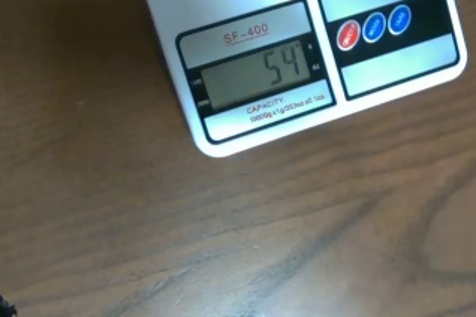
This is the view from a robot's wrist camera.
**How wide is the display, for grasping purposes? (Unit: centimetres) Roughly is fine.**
approximately 2 cm

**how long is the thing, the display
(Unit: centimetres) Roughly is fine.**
approximately 5 cm

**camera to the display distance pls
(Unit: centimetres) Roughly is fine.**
approximately 24 cm

